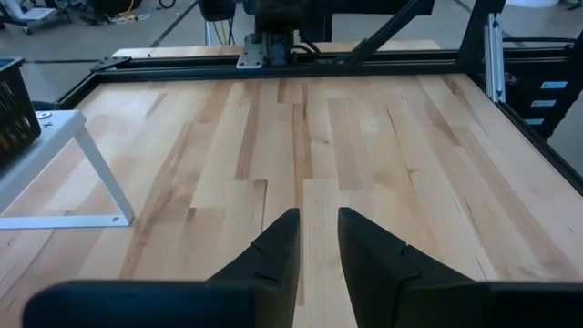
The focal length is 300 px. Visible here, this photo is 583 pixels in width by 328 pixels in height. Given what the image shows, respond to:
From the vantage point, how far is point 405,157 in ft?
1.278

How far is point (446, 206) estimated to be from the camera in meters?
0.326

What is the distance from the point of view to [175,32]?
3227 millimetres

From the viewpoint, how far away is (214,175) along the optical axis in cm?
37.7

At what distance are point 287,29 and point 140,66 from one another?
0.323 meters

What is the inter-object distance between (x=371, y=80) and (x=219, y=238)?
0.404m

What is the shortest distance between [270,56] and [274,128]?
0.194 meters

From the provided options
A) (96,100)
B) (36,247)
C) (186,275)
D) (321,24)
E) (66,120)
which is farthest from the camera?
(321,24)

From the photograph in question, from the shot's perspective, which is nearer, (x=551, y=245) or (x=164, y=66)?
(x=551, y=245)

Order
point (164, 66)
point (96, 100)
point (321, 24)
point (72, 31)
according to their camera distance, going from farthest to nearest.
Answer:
point (72, 31) → point (321, 24) → point (164, 66) → point (96, 100)

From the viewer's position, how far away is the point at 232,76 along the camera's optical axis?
0.572 meters

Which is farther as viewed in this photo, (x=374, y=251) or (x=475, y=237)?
(x=475, y=237)

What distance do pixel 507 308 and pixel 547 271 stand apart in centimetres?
31.7

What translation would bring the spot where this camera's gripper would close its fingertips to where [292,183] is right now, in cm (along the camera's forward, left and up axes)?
(25.1, 1.1, -0.1)

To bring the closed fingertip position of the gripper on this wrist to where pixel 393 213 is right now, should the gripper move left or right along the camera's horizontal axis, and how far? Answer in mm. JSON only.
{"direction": "right", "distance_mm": 98}

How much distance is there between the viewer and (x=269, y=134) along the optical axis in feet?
1.434

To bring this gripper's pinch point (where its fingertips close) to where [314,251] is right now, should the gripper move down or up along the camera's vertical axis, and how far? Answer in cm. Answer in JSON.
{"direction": "down", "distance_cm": 6.3}

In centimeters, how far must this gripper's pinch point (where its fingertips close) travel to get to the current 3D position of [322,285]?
17.8

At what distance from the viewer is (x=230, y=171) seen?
38.1 cm

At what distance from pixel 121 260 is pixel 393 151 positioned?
0.344 metres

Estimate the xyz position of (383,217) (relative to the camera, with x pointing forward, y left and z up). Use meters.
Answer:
(0.318, -0.097, -0.054)

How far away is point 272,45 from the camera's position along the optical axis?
0.551 metres

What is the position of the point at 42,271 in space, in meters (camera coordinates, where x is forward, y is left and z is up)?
(0.284, 0.244, -0.102)

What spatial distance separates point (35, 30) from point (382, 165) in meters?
4.662

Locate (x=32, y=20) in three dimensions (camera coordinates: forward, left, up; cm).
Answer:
(342.9, 306.2, 171.7)

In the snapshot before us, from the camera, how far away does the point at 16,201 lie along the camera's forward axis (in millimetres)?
353

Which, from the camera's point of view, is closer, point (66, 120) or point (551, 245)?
point (66, 120)
